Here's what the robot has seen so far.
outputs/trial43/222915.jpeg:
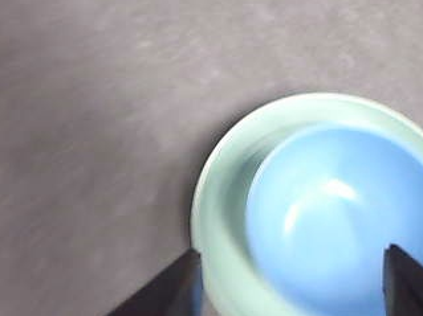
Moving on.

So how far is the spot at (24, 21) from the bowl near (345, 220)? Approximately 28.1 centimetres.
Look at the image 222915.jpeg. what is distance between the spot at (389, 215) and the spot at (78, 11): Straight line: 28.2 centimetres.
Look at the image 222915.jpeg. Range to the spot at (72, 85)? The spot at (72, 85) sits about 45.5 centimetres away.
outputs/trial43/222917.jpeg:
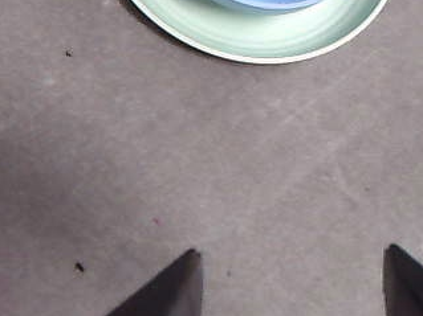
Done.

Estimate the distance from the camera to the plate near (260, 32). Roughly 38.3 centimetres from the viewpoint.
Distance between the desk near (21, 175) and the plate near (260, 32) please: It's about 16.5 centimetres.
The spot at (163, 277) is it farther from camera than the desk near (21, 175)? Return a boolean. False
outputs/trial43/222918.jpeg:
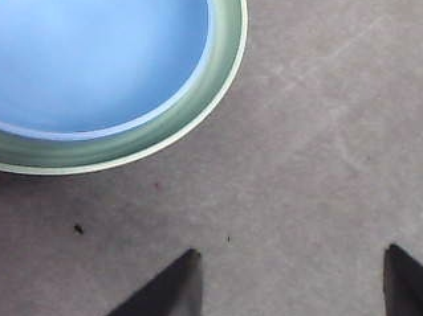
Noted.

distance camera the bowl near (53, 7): It's roughly 33.9 centimetres from the lens.
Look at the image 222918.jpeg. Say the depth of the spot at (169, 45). Approximately 33.9 centimetres.
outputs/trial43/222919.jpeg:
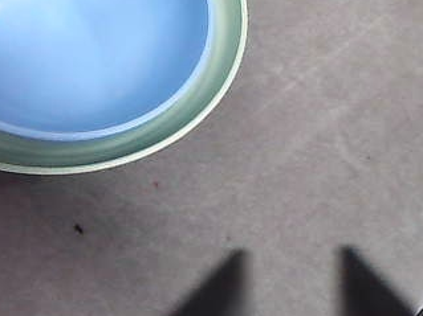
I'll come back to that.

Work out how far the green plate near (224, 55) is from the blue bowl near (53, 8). They're about 9.6 centimetres apart.
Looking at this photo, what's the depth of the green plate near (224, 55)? Looks like 32.7 centimetres.
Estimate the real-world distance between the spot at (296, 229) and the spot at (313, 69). Around 10.3 centimetres, point to point.
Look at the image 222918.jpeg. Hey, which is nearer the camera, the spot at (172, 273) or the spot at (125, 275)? The spot at (172, 273) is closer.
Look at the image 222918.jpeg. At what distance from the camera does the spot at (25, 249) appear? Roughly 30.3 centimetres from the viewpoint.
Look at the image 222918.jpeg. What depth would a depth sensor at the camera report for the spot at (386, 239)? The spot at (386, 239) sits about 34.0 centimetres away.
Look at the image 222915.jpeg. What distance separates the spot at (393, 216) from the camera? Estimated at 41.3 centimetres.
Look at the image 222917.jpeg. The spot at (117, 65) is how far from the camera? Roughly 35.9 centimetres.
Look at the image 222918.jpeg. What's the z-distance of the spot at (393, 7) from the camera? 39.8 centimetres.
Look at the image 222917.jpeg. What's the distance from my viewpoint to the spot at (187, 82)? 36.5 centimetres from the camera.
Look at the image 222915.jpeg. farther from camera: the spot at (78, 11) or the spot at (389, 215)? The spot at (78, 11) is further.
